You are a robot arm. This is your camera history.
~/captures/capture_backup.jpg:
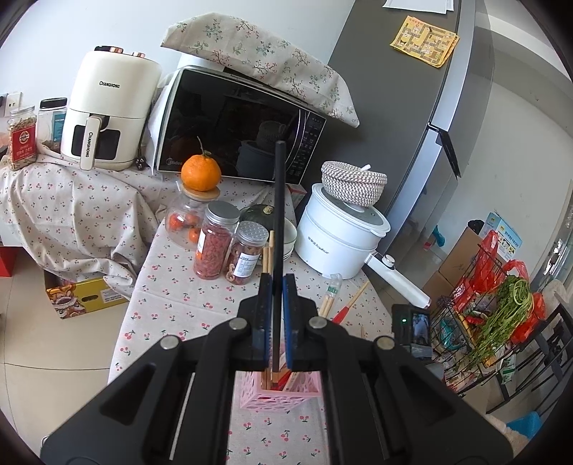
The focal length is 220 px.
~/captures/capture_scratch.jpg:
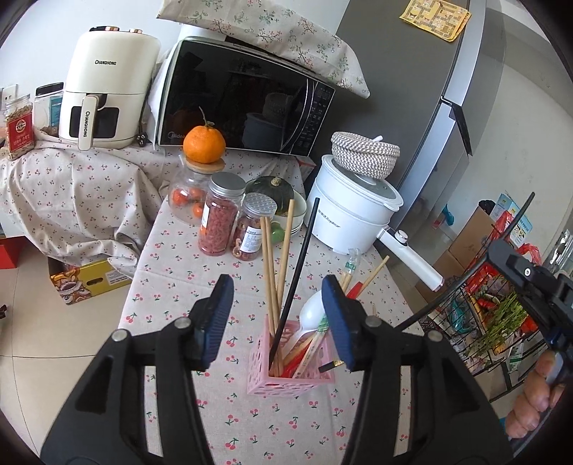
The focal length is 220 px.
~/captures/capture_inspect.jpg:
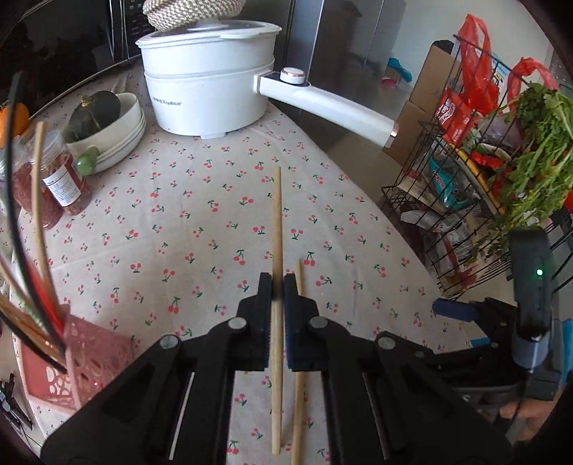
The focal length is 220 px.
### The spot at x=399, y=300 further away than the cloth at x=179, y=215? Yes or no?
no

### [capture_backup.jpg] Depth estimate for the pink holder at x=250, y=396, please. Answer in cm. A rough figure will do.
approx. 19 cm

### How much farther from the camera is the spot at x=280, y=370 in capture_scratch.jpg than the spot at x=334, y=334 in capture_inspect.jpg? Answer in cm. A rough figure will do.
15 cm

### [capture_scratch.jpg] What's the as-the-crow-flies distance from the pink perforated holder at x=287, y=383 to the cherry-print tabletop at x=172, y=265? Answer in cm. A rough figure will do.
approx. 27 cm

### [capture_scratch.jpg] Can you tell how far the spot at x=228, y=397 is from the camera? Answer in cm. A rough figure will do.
approx. 21 cm

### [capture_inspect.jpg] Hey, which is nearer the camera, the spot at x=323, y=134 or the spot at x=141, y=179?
the spot at x=141, y=179

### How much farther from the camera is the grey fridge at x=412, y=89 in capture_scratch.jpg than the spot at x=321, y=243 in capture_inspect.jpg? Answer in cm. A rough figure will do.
25 cm

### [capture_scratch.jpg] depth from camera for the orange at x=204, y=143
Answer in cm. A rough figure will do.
approx. 36 cm

